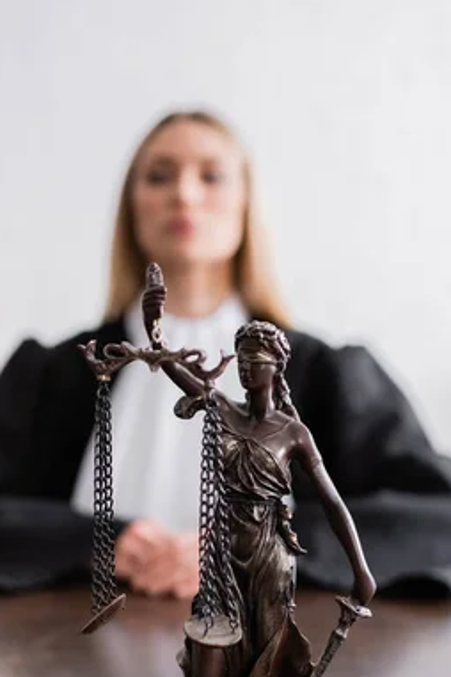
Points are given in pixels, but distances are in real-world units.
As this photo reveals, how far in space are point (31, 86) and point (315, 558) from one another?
266cm

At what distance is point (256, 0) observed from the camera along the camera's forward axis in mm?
3639

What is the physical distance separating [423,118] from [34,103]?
1273 millimetres

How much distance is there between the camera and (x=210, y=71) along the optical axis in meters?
3.65

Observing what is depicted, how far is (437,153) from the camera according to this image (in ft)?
11.8

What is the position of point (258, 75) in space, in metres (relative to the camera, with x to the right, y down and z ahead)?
(0.11, -0.86, 3.63)

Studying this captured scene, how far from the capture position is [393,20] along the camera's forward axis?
3606 millimetres

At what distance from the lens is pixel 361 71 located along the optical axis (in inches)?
142

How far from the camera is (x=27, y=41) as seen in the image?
12.0 ft

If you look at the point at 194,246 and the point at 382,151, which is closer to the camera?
the point at 194,246

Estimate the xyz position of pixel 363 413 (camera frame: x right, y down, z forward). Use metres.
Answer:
(0.20, 0.11, 1.57)

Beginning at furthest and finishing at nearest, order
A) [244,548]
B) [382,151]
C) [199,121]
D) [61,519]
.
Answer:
[382,151] → [199,121] → [61,519] → [244,548]

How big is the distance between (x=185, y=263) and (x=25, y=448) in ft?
1.23

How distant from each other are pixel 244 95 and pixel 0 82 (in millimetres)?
811

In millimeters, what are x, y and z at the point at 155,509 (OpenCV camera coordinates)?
(-107, 260, 1668)

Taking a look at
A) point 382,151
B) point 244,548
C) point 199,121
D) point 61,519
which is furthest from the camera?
point 382,151

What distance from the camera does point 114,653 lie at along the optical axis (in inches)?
41.5

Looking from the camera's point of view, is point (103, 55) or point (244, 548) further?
point (103, 55)

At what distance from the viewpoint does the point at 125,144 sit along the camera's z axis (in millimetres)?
3647

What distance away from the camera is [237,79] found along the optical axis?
3.64 meters

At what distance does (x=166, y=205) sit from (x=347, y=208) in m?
2.01

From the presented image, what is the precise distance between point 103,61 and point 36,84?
0.24 metres
